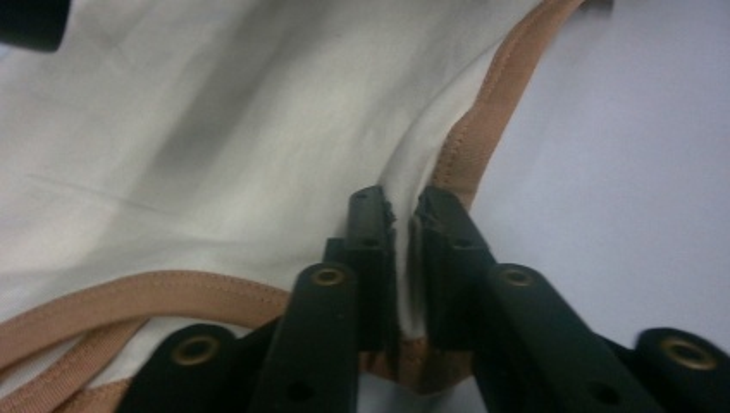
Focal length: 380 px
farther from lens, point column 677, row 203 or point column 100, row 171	Point column 100, row 171.
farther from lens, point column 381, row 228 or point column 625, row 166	Point column 625, row 166.
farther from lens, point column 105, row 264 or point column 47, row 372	Point column 105, row 264.
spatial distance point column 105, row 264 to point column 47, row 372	3.1 centimeters.
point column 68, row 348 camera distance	9.1 centimeters.
